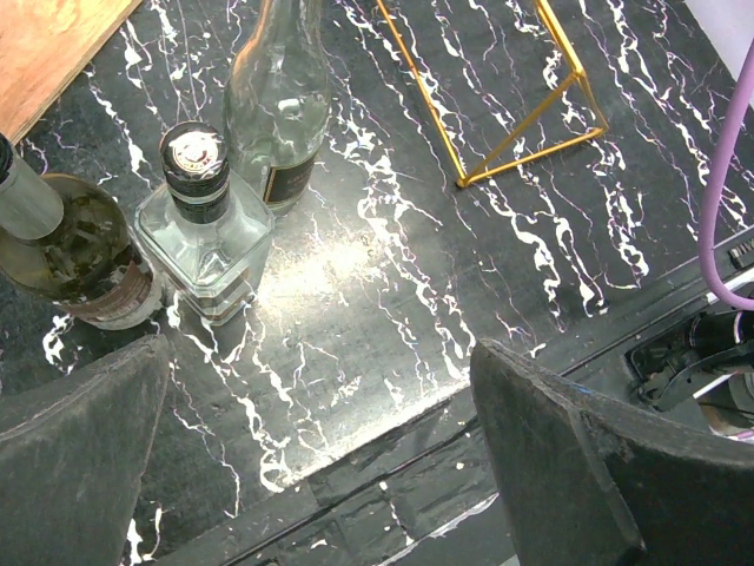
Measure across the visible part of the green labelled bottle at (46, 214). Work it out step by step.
Physical span ≈ 6.5 cm
Endpoints: (9, 280), (68, 176)
Span in pixels = √((68 - 9)² + (280 - 176)²) = 120 px
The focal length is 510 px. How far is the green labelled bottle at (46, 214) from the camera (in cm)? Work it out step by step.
Depth = focal length × physical span / span in pixels = 510 × 6.5 / 120 = 27.6 cm
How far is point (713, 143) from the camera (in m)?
0.618
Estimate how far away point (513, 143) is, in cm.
56.8
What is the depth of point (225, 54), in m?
0.532
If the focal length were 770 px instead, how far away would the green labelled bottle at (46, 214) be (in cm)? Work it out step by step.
Depth = focal length × physical span / span in pixels = 770 × 6.5 / 120 = 41.7 cm
